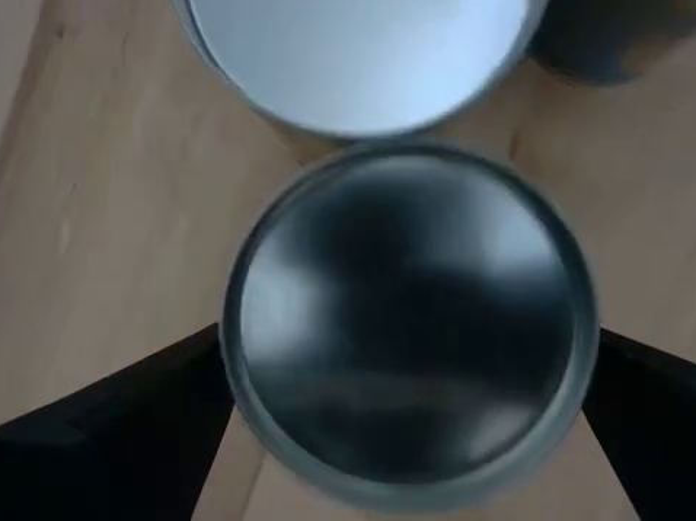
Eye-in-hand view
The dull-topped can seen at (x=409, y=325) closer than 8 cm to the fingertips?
yes
